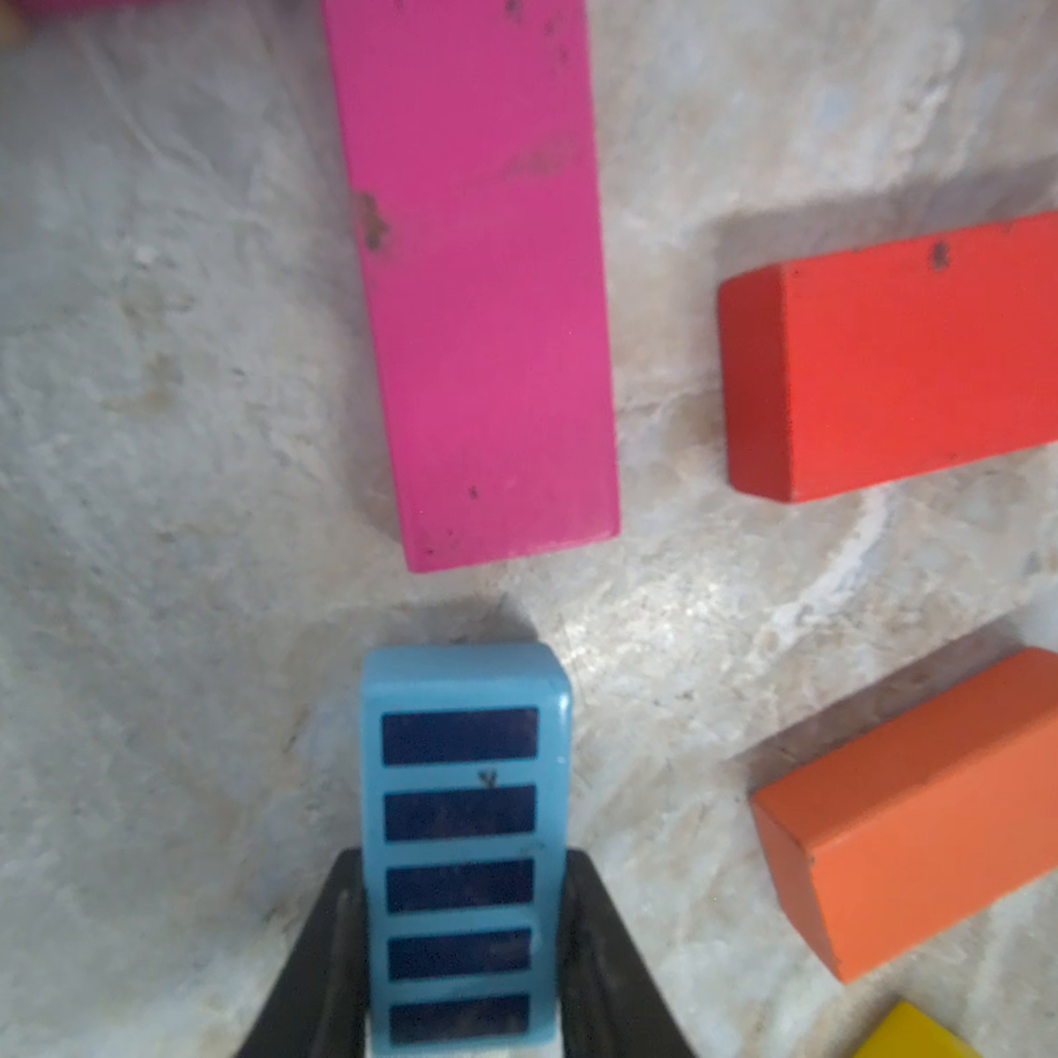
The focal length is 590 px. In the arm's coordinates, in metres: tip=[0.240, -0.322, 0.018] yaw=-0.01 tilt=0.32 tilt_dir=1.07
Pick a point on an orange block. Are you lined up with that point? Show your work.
Orange block: pixel (949, 806)
Going straight down, the gripper lands at: (465, 874)
Error right in the image: about 0.079 m
Error up in the image: about 0.009 m
Image right, in the arm's axes = (cos(yaw), sin(yaw)) = (cos(-0.01), sin(-0.01)) = (1.000, -0.010)
Image up, in the arm's axes = (-sin(yaw), cos(yaw)) = (0.010, 1.000)
Move = error right * image right + error up * image up = 0.079 * (1.000, -0.010) + 0.009 * (0.010, 1.000) = (0.079, 0.008) m
Target = tip + move = (0.240, -0.322) + (0.079, 0.008) = (0.319, -0.314) m
Distance to move = sqrt(0.079^2 + 0.008^2) = 0.079 m
Lined up (within 0.02 m)? 0.079 >= 0.02, so no
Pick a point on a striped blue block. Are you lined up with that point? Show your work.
Striped blue block: pixel (468, 711)
Going straight down, the gripper lands at: (465, 874)
Error right in the image: about -0.001 m
Error up in the image: about 0.032 m
Image right, in the arm's axes = (cos(yaw), sin(yaw)) = (cos(-0.01), sin(-0.01)) = (1.000, -0.010)
Image up, in the arm's axes = (-sin(yaw), cos(yaw)) = (0.010, 1.000)
Move = error right * image right + error up * image up = -0.001 * (1.000, -0.010) + 0.032 * (0.010, 1.000) = (-0.001, 0.032) m
Target = tip + move = (0.240, -0.322) + (-0.001, 0.032) = (0.239, -0.290) m
Distance to move = sqrt((-0.001)^2 + 0.032^2) = 0.032 m
Lined up (within 0.02 m)? 0.032 >= 0.02, so no
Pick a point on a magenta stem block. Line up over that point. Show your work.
Magenta stem block: pixel (462, 78)
Going straight down, the gripper lands at: (465, 874)
Error right in the image: about -0.001 m
Error up in the image: about 0.102 m
Image right, in the arm's axes = (cos(yaw), sin(yaw)) = (cos(-0.01), sin(-0.01)) = (1.000, -0.010)
Image up, in the arm's axes = (-sin(yaw), cos(yaw)) = (0.010, 1.000)
Move = error right * image right + error up * image up = -0.001 * (1.000, -0.010) + 0.102 * (0.010, 1.000) = (0.000, 0.102) m
Target = tip + move = (0.240, -0.322) + (0.000, 0.102) = (0.240, -0.220) m
Distance to move = sqrt(0.000^2 + 0.102^2) = 0.102 m
Lined up to begin with (within 0.02 m)? 0.102 >= 0.02, so no
